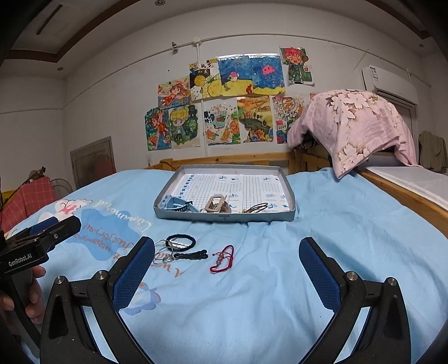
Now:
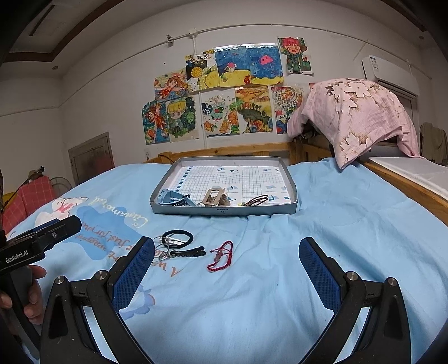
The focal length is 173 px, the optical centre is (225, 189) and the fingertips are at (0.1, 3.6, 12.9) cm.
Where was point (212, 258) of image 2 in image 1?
[214, 261]
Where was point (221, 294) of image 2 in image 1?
[223, 294]
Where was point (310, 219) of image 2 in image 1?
[307, 226]
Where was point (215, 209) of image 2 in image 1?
[217, 215]
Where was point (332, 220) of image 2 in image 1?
[328, 227]
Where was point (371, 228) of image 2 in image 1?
[365, 234]
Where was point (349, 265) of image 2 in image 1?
[346, 268]
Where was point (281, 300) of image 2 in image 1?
[279, 300]
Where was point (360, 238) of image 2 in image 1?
[354, 244]
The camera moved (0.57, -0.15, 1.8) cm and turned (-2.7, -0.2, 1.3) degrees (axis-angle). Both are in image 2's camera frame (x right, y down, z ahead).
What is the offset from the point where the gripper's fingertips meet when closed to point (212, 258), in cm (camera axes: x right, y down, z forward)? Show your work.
In image 1: (214, 261)
Lens distortion: small
With the camera's turn undone = (214, 261) rotated by (2.7, 0.2, -1.3) degrees = (216, 252)
Shift in y = 252 - 258 = -6 px, too small to triangulate
Depth ≈ 24.6 cm
Right of the camera ≈ -1.9 cm
Down from the camera ≈ 10.5 cm
From the fingertips = (right, down, depth) - fingertips = (-1.9, 10.5, 24.6) - (0.1, 3.6, 12.9) = (-2.0, 6.9, 11.7) cm
Between the fingers? no
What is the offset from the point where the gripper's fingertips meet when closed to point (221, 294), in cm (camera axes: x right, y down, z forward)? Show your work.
In image 1: (223, 294)
Lens distortion: noticeable, but triangulation still works here
With the camera's turn undone = (223, 294) rotated by (2.7, 0.2, -1.3) degrees = (226, 283)
Shift in y = 283 - 294 = -11 px
Pixels from centre = 283 - 189 = 94 px
Depth = (focal length × move down - pixels from centre × move ahead) / shift = (173 × (-0.15) - 94 × 1.8) / (-11) = (-25.95 - 169.2) / (-11) = -195.15 / (-11) = 17.7 cm
Right of the camera ≈ -0.5 cm
Down from the camera ≈ 12.5 cm
From the fingertips = (right, down, depth) - fingertips = (-0.5, 12.5, 17.7) - (0.1, 3.6, 12.9) = (-0.6, 8.9, 4.8) cm
Between the fingers? no
